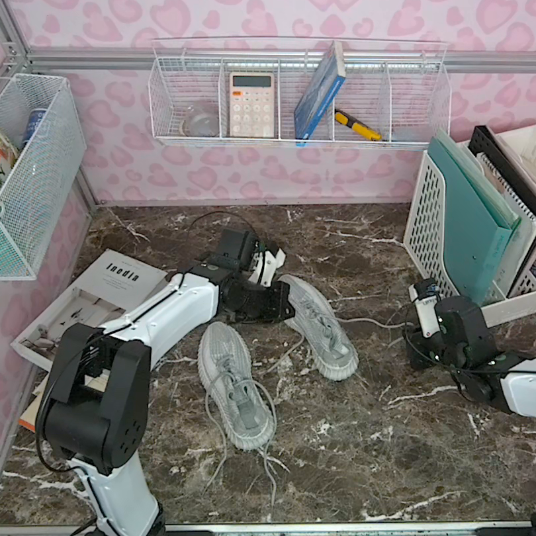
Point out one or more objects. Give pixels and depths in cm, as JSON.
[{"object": "blue book in shelf", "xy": [325, 84], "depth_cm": 89.2}, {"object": "white pink calculator", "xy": [251, 96], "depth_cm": 96.4}, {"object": "clear glass bowl", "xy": [199, 125], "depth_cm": 95.8}, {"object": "white wire side basket", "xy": [11, 239], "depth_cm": 74.5}, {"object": "yellow black utility knife", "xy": [362, 128], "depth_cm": 99.3}, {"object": "teal folder", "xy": [482, 223], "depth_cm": 78.5}]
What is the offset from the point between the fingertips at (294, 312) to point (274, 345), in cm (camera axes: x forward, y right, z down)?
6.0, -3.9, 7.4
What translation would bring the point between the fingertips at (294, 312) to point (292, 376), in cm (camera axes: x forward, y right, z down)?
1.7, -0.3, 12.4
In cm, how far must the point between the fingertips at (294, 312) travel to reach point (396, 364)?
22.6
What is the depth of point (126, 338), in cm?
51.5
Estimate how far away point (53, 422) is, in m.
0.494
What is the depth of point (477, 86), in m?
1.041
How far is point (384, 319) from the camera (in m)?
1.019
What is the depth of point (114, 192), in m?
1.260
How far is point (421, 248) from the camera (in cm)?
106.3
